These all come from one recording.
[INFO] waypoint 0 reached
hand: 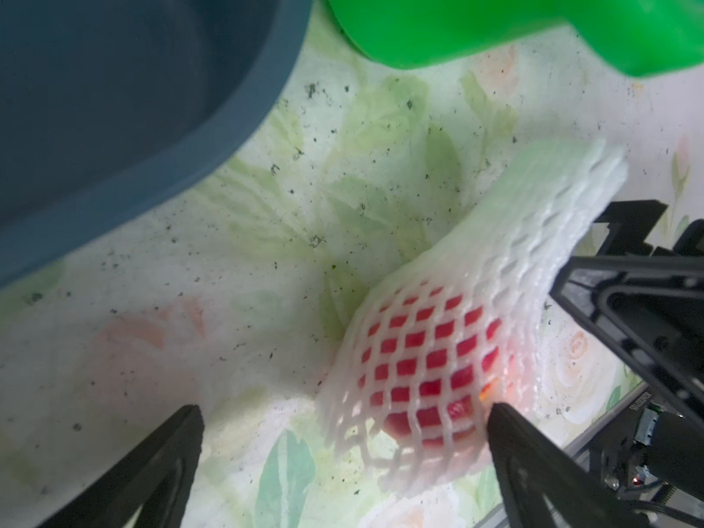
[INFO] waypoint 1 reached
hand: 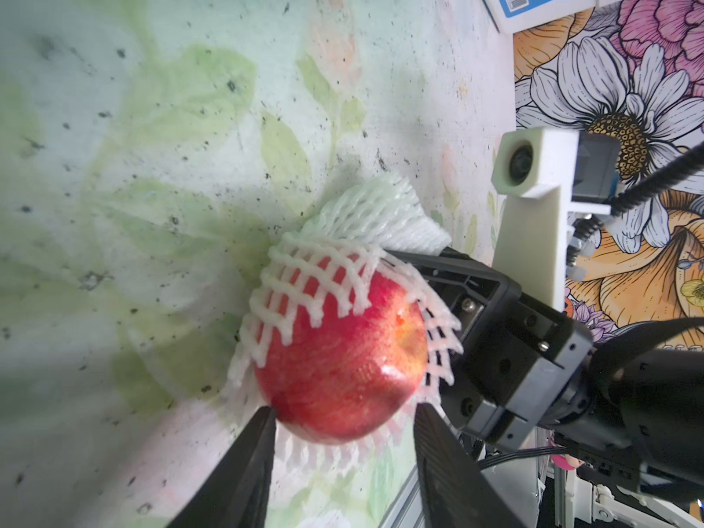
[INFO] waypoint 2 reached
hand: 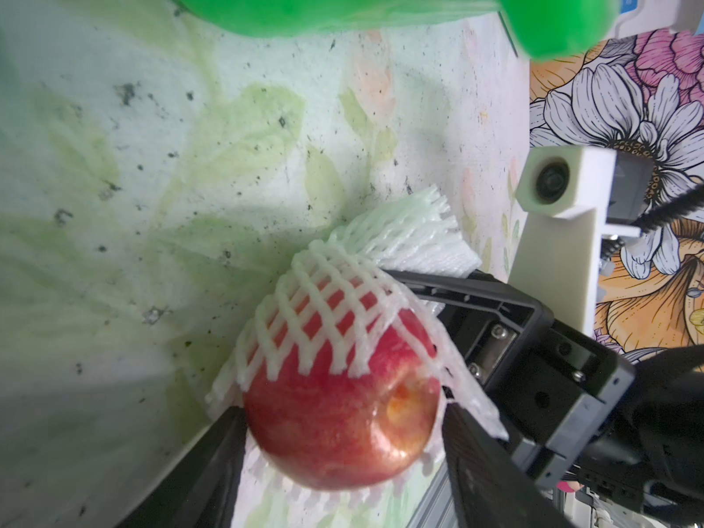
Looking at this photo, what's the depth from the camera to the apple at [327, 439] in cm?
7.8 cm

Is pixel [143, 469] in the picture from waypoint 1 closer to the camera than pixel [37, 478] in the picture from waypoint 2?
No

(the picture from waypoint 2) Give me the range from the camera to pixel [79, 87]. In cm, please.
7.0 cm

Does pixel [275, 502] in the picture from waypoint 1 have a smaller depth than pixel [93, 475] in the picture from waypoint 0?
No

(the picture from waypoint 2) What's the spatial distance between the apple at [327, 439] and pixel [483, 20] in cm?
37.7 cm

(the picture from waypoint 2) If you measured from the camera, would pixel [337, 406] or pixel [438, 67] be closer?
Pixel [337, 406]

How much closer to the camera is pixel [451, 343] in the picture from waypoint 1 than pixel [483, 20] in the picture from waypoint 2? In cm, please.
16.5 cm

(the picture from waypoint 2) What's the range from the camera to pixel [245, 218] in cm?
10.6 cm

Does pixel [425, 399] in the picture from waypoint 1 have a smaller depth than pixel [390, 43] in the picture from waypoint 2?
Yes

